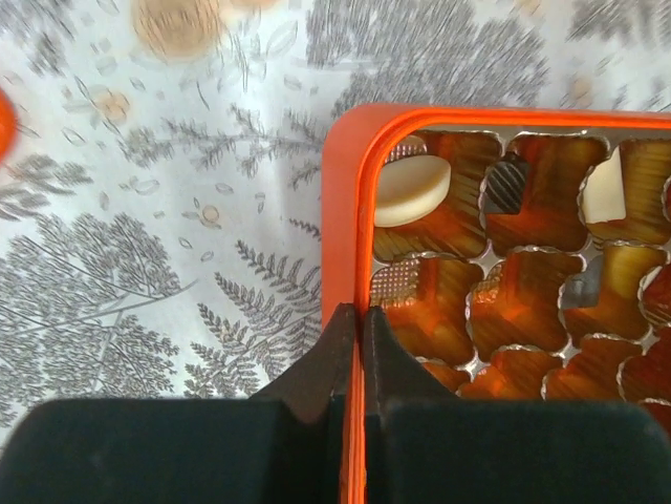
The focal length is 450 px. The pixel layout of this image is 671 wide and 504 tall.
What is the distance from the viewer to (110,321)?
0.754 feet

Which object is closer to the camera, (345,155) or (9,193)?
(345,155)

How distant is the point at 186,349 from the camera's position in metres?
0.235

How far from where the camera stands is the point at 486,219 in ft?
0.611

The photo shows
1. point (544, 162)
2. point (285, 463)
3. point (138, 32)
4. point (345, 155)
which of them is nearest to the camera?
point (285, 463)

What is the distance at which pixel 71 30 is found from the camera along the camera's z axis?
0.698ft

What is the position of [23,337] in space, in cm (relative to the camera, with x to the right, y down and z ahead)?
(-15.0, 4.1, 22.6)

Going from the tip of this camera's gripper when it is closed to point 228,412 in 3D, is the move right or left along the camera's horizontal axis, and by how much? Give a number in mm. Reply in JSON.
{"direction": "left", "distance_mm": 17}

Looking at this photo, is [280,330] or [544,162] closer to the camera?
[544,162]

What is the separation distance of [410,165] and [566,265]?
0.082 meters

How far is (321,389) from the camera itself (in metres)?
0.080

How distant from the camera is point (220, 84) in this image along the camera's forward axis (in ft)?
0.729

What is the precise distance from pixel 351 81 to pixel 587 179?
122mm

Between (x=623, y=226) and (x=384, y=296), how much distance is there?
109 mm

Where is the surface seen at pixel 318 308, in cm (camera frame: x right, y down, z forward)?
(-0.9, 3.0, 24.1)

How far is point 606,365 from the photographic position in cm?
20.2

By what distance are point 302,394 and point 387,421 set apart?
4.1cm

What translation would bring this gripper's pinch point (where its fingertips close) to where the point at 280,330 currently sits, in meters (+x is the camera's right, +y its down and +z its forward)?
(-0.037, 0.021, 0.091)

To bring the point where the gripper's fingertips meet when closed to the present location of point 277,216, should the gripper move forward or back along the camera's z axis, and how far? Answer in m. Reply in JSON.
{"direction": "forward", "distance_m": 0.084}

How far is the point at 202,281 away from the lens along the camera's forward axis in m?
0.232

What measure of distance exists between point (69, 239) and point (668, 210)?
27.4 cm

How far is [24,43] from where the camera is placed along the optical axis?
21.2cm

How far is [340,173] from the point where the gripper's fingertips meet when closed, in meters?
0.049

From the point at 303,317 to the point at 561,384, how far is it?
5.16 inches

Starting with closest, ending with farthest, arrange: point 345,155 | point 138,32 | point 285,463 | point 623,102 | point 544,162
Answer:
point 285,463
point 345,155
point 544,162
point 138,32
point 623,102

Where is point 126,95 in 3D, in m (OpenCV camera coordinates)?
(-0.098, -0.073, 0.218)
